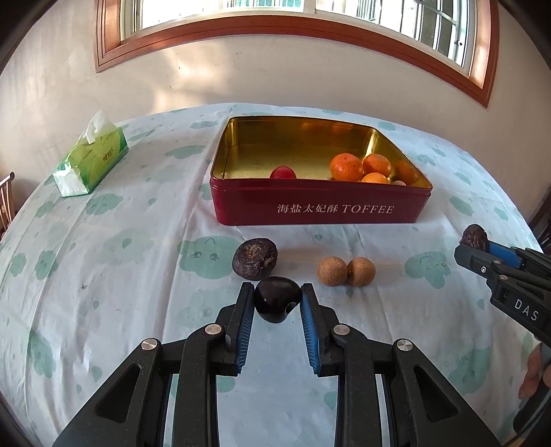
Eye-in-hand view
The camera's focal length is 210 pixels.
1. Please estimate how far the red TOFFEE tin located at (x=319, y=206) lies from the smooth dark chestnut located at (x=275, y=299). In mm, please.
Roughly 108 mm.
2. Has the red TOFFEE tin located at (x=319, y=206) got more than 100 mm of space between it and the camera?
Yes.
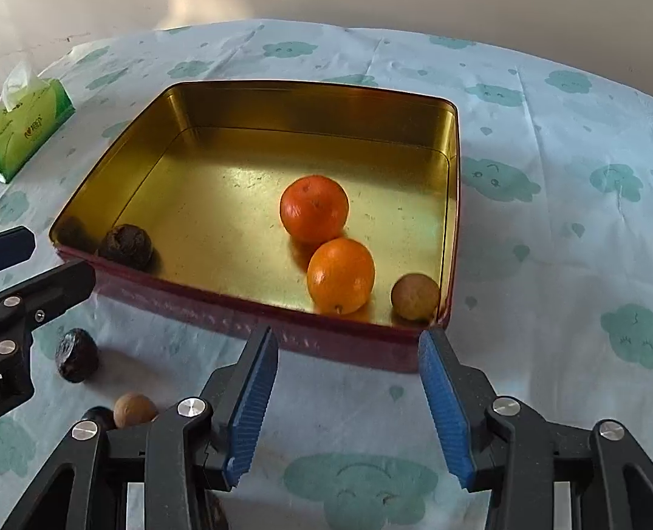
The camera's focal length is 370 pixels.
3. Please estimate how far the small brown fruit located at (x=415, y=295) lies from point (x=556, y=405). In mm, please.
Roughly 99 mm.
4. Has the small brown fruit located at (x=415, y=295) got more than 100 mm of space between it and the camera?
Yes.
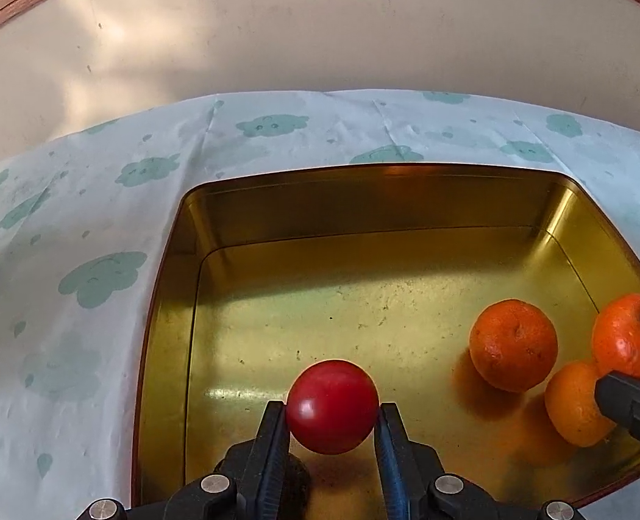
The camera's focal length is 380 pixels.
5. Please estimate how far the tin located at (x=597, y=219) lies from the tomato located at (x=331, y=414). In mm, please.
Roughly 191 mm.
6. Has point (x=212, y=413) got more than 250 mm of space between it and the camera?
No.
